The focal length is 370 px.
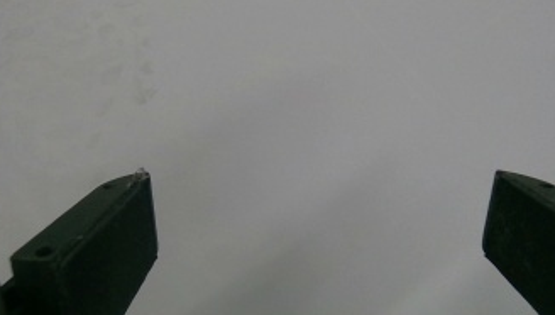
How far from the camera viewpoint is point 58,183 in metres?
0.179

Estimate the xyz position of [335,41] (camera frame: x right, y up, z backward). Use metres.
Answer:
(0.035, 0.069, -0.219)

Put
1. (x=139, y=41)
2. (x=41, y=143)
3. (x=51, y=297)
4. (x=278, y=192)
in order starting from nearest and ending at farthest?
(x=51, y=297)
(x=278, y=192)
(x=41, y=143)
(x=139, y=41)

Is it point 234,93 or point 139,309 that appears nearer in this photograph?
point 139,309

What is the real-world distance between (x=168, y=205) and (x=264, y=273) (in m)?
0.055

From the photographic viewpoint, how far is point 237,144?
183 mm

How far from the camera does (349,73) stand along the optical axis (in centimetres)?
20.4

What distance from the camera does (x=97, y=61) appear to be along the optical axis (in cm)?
22.5

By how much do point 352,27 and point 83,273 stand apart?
0.673 feet

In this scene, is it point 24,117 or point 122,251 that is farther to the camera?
point 24,117

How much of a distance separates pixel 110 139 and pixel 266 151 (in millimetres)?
82

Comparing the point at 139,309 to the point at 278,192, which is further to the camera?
the point at 278,192

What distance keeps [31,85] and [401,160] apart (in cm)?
21.4

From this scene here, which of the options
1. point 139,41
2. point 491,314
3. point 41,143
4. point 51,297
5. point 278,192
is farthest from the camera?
point 139,41

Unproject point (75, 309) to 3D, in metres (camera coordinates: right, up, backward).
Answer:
(-0.034, -0.026, -0.061)

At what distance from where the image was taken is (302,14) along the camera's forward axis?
0.235m

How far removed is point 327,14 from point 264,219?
0.143m

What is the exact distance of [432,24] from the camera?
22.1 cm

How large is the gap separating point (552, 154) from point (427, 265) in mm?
83

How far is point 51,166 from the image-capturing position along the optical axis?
184mm

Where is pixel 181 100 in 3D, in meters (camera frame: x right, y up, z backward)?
(-0.052, 0.031, -0.202)

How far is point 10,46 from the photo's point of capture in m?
0.239

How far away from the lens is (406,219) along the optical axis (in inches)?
6.08
